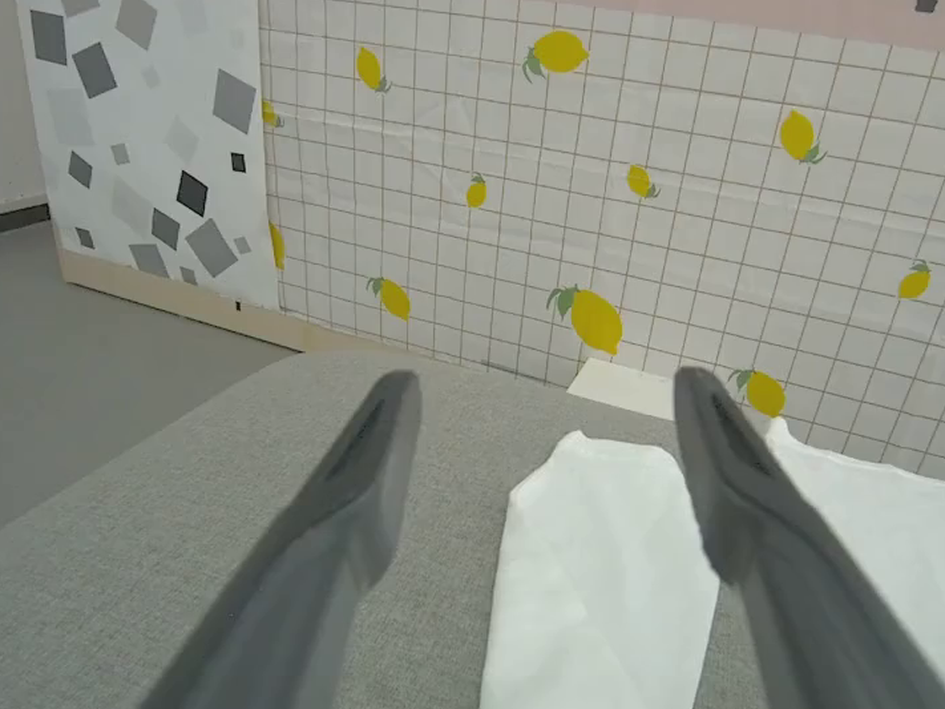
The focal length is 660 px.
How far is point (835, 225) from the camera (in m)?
0.819
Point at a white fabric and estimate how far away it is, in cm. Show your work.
Location: (604, 581)
Edge pixels: (489, 637), (704, 645)
Span in the image = sqrt((704 - 489)^2 + (645 - 637)^2) = 215 px
Actual span ≈ 8.8 cm
Depth = focal length * actual span / span in the image = 660 * 8.8 / 215 = 27.0 cm
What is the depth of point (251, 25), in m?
0.992
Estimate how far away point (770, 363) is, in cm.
91.6
